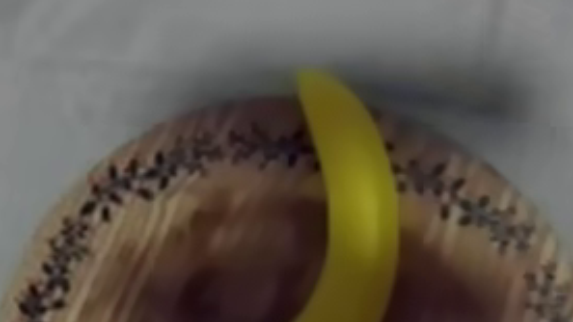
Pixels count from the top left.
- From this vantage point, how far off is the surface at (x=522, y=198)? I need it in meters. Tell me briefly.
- 0.353 meters.
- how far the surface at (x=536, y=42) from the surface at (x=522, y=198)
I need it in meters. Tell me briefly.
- My estimate is 0.081 meters.
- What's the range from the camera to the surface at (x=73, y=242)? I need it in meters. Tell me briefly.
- The depth is 0.390 meters.
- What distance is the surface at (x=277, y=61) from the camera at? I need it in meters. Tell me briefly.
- I'd say 0.397 meters.
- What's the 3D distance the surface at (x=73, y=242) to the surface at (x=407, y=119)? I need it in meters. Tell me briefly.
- About 0.174 meters, straight-line.
